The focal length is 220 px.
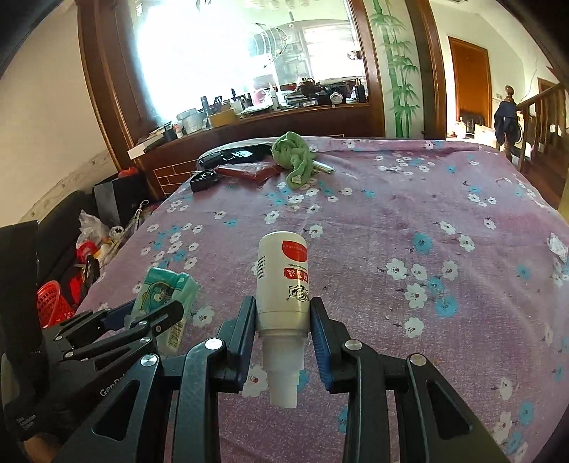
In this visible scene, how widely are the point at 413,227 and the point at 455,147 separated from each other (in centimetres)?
37.5

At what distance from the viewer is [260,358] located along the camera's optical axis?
15.6 cm

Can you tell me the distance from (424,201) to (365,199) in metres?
0.092

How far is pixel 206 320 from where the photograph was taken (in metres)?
0.194

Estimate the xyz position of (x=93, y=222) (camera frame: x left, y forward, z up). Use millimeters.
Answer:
(939, 792, 117)

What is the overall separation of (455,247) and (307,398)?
0.719 feet

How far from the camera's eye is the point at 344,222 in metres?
0.261

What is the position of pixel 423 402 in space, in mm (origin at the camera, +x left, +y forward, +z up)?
(-43, 42, -47)

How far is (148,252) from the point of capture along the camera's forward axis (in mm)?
305

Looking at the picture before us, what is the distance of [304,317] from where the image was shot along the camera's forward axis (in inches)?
3.98

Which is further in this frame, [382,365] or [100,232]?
[100,232]

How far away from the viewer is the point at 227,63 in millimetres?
688

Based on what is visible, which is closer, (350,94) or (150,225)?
(150,225)

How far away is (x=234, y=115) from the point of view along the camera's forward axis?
27.82 inches

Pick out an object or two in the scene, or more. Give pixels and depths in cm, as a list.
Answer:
- white bottle (283, 281): 10.7 cm

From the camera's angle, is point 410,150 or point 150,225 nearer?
point 150,225

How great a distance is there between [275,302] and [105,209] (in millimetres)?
1255

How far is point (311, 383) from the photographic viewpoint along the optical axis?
0.438ft
